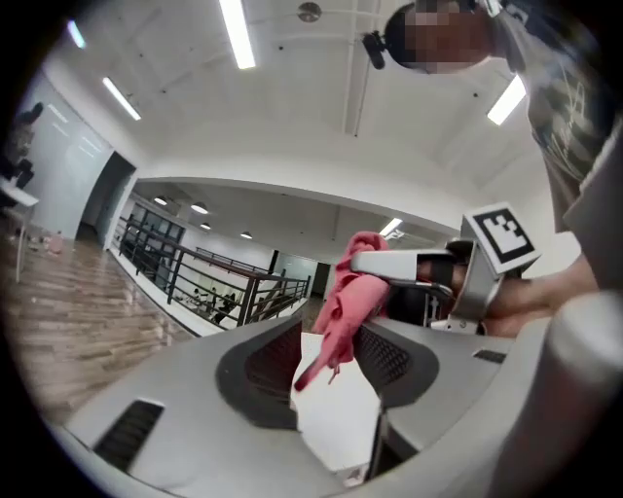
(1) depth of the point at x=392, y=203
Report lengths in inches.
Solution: Close to 67.1 in.
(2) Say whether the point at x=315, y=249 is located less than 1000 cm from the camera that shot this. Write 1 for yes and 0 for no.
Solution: 1
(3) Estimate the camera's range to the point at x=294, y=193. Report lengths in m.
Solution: Around 1.881 m.
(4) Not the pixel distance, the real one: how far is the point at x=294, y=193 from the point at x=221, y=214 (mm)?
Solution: Looks like 6581 mm.
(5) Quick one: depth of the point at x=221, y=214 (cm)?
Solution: I'd say 637.5 cm.
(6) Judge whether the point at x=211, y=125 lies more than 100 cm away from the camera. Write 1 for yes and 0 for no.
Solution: 1
